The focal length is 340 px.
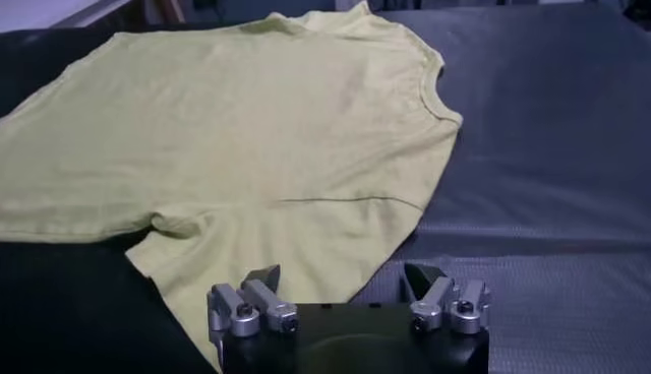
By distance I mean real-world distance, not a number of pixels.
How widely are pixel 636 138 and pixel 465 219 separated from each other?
0.636ft

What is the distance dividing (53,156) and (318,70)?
13.36 inches

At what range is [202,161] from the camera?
0.35 meters

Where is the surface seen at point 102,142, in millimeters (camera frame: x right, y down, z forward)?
(-266, -59, 393)

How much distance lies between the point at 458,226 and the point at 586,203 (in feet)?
0.34

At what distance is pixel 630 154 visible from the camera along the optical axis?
0.29 meters

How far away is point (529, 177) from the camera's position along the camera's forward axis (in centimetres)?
29.1

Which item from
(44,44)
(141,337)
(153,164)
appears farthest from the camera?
(44,44)

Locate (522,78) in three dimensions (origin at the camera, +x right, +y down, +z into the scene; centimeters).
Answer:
(23.2, -13.6, 39.5)

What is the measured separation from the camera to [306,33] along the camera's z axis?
55.3cm

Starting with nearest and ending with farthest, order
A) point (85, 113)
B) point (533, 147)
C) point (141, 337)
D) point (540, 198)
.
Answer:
point (141, 337)
point (540, 198)
point (533, 147)
point (85, 113)

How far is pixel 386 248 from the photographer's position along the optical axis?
0.26 meters

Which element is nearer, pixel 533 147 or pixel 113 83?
pixel 533 147

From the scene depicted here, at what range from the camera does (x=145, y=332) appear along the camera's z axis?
0.23 meters

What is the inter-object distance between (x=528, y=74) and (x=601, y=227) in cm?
22.8

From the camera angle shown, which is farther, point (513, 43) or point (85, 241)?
point (513, 43)

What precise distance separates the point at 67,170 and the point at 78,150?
0.111ft

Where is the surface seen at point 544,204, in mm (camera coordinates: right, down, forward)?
(176, 10, 269)

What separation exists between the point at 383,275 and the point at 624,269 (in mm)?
162

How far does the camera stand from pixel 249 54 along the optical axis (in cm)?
51.8

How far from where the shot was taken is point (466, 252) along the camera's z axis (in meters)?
0.25

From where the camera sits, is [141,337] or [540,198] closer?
[141,337]

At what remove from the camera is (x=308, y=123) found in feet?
1.23
